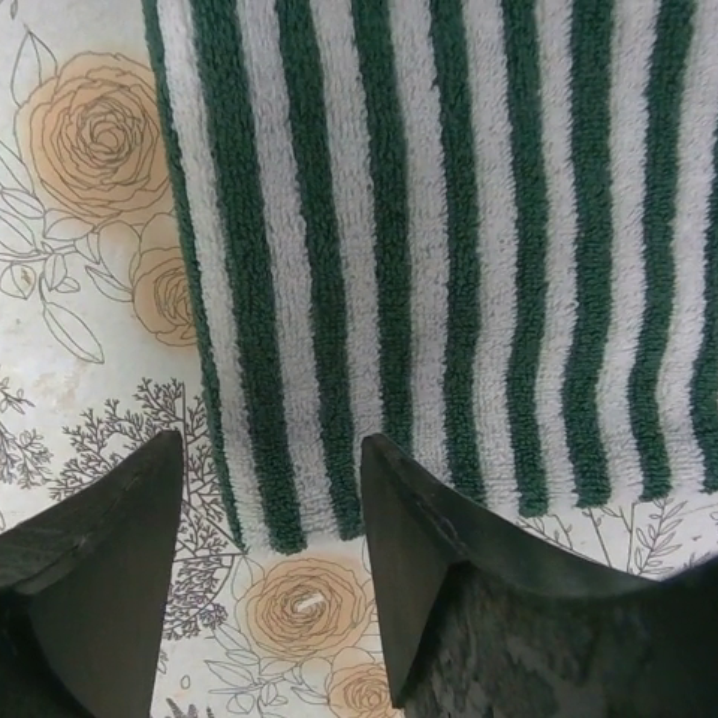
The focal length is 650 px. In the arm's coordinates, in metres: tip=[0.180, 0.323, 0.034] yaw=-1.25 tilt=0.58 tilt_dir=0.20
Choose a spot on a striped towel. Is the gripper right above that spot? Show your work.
Striped towel: at (543, 205)
Spot straight below the gripper: (265, 413)
Error right in the picture: about 0.065 m
Error up in the picture: about 0.052 m
Picture right, in the arm's axes = (cos(yaw), sin(yaw)) = (cos(-1.25), sin(-1.25)) = (0.315, -0.949)
Picture up, in the arm's axes = (-sin(yaw), cos(yaw)) = (0.949, 0.315)
Move = error right * picture right + error up * picture up = 0.065 * (0.315, -0.949) + 0.052 * (0.949, 0.315) = (0.070, -0.045) m
Target = tip + move = (0.180, 0.323) + (0.070, -0.045) = (0.250, 0.278) m
Length of the move = sqrt(0.070^2 + (-0.045)^2) = 0.083 m
Lined up (within 0.02 m)? 0.083 >= 0.02, so no
